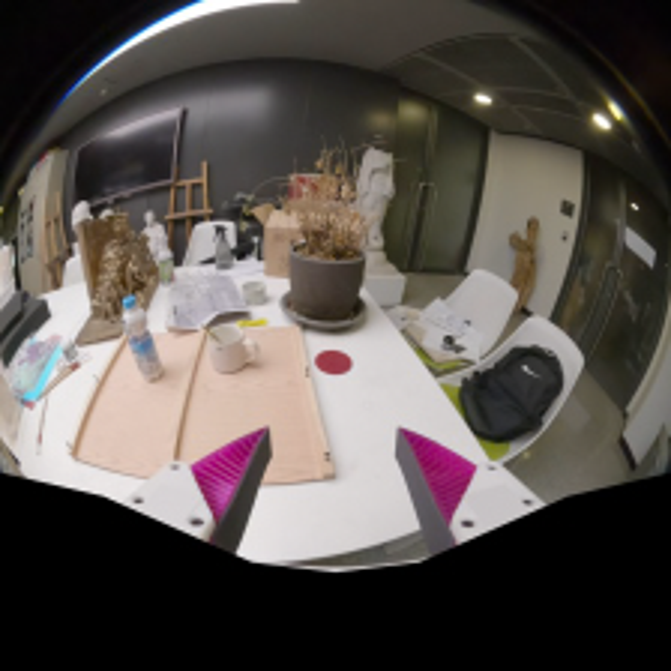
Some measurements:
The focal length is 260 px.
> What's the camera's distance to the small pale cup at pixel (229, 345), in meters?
Roughly 0.528m from the viewpoint.
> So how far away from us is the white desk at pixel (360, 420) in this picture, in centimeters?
Depth: 49.8cm.
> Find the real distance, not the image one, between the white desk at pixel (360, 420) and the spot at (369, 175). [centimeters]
Estimated: 225.4cm.
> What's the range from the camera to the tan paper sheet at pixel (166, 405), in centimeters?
Looks like 45.0cm.
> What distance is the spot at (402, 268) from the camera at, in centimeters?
It's roughly 354.9cm from the lens.
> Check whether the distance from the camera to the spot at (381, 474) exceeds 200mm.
yes
